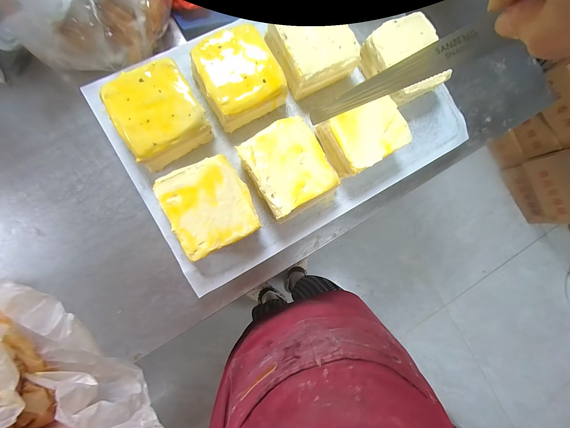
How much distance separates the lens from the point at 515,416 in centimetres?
120.6

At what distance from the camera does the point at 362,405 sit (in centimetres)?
26.1

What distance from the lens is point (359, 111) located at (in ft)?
1.257

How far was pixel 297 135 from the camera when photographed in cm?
37.0

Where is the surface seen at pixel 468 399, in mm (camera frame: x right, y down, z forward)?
(902, 907, 1194)

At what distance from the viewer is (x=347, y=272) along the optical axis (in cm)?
120.7

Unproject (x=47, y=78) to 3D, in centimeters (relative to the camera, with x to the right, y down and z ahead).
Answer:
(-40.9, -23.3, 42.0)

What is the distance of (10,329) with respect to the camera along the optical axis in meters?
0.172

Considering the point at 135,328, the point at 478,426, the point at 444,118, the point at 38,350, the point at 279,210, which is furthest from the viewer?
the point at 478,426

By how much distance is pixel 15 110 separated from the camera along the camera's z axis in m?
0.405

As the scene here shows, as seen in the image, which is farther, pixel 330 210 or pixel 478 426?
pixel 478 426

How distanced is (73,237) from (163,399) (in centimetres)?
102.7

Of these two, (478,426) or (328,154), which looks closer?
(328,154)

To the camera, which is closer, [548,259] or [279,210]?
[279,210]

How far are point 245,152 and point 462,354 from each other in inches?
59.56

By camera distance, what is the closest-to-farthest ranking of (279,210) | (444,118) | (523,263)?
1. (279,210)
2. (444,118)
3. (523,263)

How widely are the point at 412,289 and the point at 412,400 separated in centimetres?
111.3

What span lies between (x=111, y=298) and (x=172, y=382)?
91.8 centimetres

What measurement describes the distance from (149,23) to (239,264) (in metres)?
0.415

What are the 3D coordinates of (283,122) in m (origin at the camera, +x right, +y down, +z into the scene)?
(-0.002, -0.138, 0.369)

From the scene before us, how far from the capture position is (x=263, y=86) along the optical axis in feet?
1.222

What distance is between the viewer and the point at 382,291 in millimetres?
1229

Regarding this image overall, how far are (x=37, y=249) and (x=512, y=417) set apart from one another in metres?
1.972
